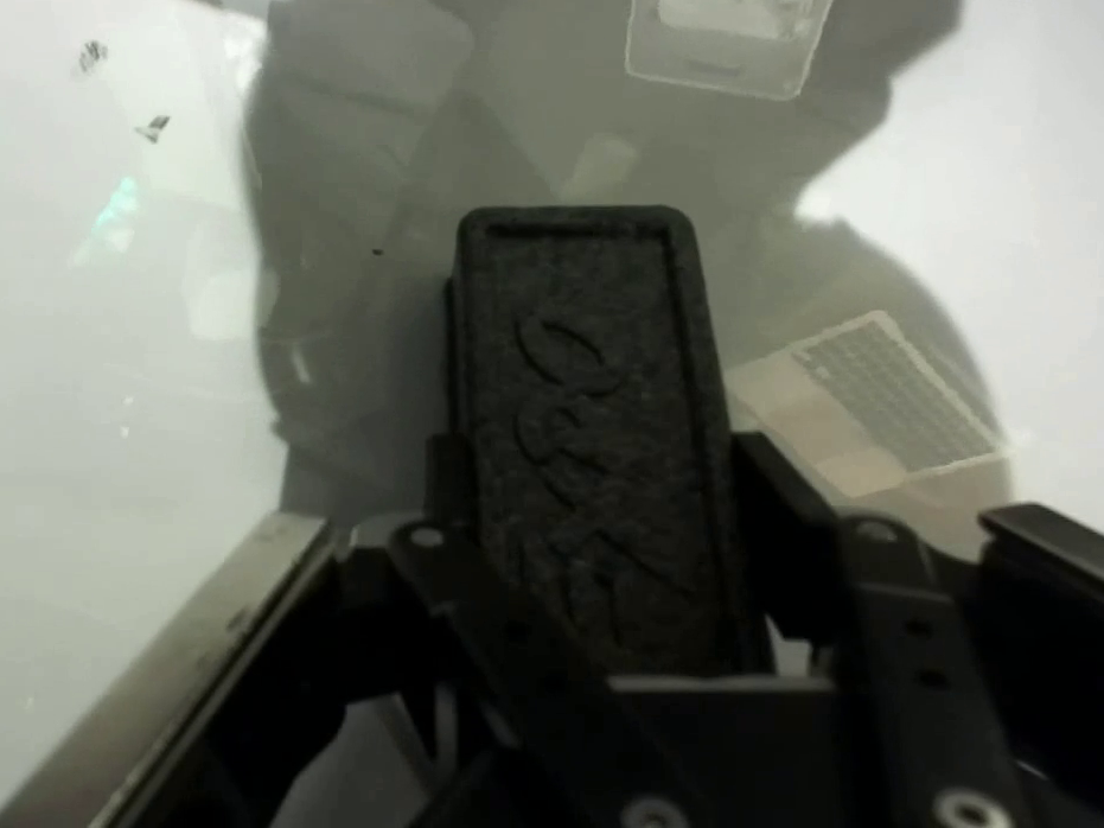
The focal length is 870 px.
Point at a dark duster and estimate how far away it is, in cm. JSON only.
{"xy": [581, 365], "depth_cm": 16.1}
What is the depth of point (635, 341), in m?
0.165
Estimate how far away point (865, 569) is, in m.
0.112
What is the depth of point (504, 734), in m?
0.082
